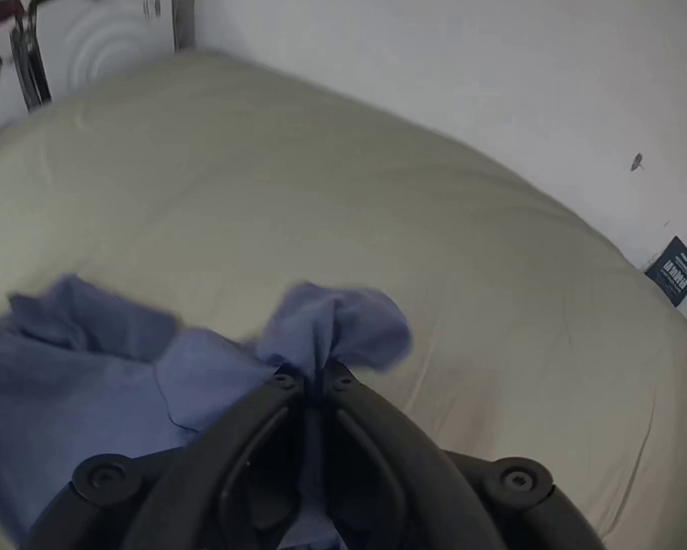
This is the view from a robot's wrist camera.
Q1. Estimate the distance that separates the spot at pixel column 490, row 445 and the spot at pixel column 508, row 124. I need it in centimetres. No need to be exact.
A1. 64

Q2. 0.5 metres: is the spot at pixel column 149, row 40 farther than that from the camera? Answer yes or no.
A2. yes

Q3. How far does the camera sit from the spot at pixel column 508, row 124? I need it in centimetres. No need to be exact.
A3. 53

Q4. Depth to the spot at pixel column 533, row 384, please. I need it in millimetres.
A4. 252

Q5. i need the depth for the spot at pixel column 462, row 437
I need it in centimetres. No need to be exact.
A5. 22

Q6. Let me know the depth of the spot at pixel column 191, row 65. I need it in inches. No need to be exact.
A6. 28

